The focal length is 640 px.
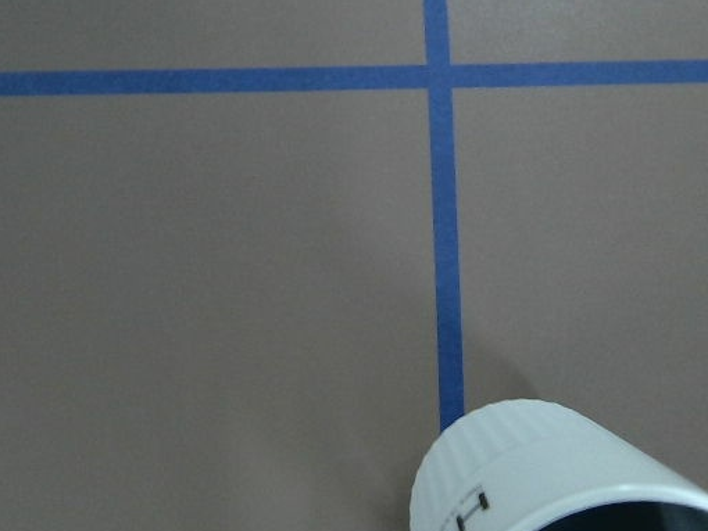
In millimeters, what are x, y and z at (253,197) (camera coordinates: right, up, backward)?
(-40, 27, -255)

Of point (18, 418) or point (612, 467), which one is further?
point (18, 418)

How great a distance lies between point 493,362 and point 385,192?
80 millimetres

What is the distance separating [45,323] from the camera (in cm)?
25.1

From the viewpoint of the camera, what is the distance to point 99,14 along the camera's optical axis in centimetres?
26.0

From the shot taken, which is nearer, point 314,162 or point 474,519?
point 474,519

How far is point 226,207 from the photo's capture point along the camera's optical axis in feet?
0.84

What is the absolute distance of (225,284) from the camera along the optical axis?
253 mm

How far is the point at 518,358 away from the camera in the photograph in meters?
0.25

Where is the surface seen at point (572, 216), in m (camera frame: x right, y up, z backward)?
(0.088, 0.020, -0.255)

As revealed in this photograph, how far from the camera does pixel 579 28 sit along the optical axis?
261 millimetres

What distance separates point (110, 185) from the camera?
255 mm

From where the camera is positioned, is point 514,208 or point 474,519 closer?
point 474,519

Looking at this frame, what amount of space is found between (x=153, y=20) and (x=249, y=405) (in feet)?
0.52

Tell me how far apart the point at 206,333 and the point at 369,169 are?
91 millimetres

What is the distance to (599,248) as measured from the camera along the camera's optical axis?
0.834ft

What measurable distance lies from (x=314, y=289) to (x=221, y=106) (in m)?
0.08

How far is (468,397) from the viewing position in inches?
9.83

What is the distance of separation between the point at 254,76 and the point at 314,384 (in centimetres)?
12.4

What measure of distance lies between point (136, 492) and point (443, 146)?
18.0cm

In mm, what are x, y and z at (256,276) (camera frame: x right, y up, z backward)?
(-38, -4, -253)
